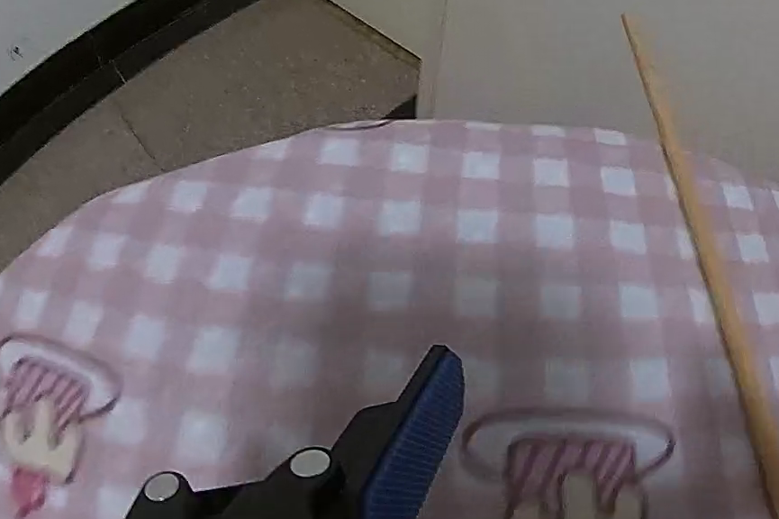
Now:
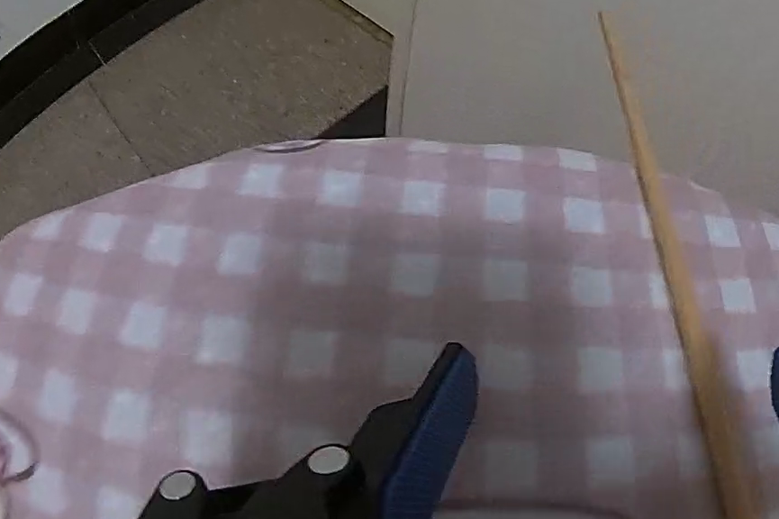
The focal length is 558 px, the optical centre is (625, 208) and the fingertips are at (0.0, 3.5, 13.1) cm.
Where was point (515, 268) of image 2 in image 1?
[562, 223]
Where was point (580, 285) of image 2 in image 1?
[618, 236]
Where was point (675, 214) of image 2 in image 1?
[697, 182]
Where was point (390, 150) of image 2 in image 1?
[450, 128]
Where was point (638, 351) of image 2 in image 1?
[669, 290]
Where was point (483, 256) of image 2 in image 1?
[534, 213]
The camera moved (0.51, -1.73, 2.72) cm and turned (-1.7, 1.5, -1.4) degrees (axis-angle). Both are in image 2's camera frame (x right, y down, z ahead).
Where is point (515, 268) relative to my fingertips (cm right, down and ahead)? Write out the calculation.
Same point in image 1: (562, 223)
Lens distortion: small
Corrected for the turn = (562, 223) rotated by (1.7, -1.5, 1.4) degrees = (547, 205)
Shift in y = 205 - 268 = -63 px
Pixels from centre = 205 - 208 = -3 px
Depth = (focal length * move down - pixels from centre * move ahead) / shift = (558 * (-1.73) - (-3) * 2.72) / (-63) = (-965.34 - (-8.16)) / (-63) = -957.18 / (-63) = 15.2 cm
Right of the camera = (x - centre x) * depth / focal length = (515 - 625) * 15.2 / 558 = -3.0 cm
Down from the camera = (y - centre y) * depth / focal length = (268 - 208) * 15.2 / 558 = 1.6 cm
Offset = (right, down, depth) - fingertips = (-3.0, 1.6, 15.2) - (0.0, 3.5, 13.1) = (-3.0, -1.9, 2.1) cm
If I closed now, would that point be between the fingertips? no
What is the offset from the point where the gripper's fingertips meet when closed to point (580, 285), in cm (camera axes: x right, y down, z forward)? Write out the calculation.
Same point in image 1: (618, 236)
Lens distortion: small
Corrected for the turn = (618, 236) rotated by (1.7, -1.5, 1.4) degrees = (603, 219)
Shift in y = 219 - 285 = -66 px
Pixels from centre = 219 - 208 = 11 px
Depth = (focal length * move down - pixels from centre * move ahead) / shift = (558 * (-1.73) - 11 * 2.72) / (-66) = (-965.34 - 29.92) / (-66) = -995.26 / (-66) = 15.1 cm
Right of the camera = (x - centre x) * depth / focal length = (580 - 625) * 15.1 / 558 = -1.2 cm
Down from the camera = (y - centre y) * depth / focal length = (285 - 208) * 15.1 / 558 = 2.1 cm
Offset = (right, down, depth) - fingertips = (-1.2, 2.1, 15.1) - (0.0, 3.5, 13.1) = (-1.2, -1.4, 2.0) cm
If I closed now, would that point be between the fingertips? no
